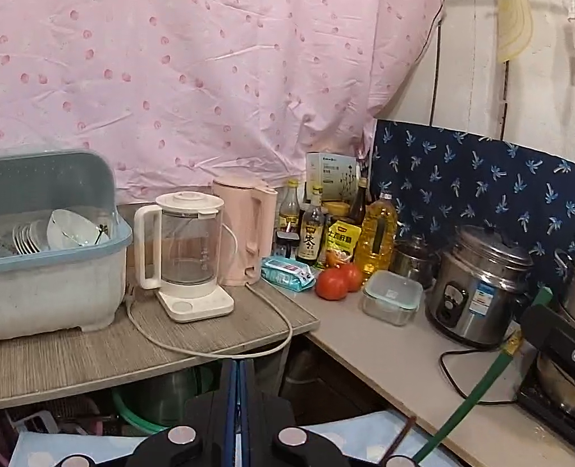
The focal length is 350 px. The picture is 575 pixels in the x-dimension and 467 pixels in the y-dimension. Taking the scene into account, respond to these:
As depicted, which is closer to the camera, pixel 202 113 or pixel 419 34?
pixel 202 113

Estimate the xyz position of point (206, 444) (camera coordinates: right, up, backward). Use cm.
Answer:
(-1.8, -5.1, -7.1)

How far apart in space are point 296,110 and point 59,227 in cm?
76.0

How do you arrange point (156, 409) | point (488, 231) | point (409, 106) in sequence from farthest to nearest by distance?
point (409, 106) > point (488, 231) > point (156, 409)

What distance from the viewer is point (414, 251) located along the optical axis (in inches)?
40.81

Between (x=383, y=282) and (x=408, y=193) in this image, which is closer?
(x=383, y=282)

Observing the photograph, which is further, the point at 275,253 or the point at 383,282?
the point at 275,253

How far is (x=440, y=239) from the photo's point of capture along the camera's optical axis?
3.695 feet

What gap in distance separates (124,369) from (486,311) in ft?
2.546

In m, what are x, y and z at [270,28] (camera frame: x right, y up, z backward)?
(-0.028, 0.583, -0.859)

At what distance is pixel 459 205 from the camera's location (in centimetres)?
103.7

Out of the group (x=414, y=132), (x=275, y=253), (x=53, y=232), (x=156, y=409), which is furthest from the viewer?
(x=414, y=132)

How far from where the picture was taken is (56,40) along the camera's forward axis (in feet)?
1.697

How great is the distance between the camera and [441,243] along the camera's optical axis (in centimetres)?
112.5

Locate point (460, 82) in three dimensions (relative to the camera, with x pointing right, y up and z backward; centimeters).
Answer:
(63.3, 55.4, -105.0)

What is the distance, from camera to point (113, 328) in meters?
0.560

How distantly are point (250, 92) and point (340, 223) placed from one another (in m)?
0.462

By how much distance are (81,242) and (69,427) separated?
463 millimetres

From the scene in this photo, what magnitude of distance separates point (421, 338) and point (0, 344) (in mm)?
900

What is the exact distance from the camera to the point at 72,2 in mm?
502

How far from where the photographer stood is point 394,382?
1.961 feet

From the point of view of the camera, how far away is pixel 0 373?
367mm

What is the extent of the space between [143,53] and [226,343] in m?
0.647
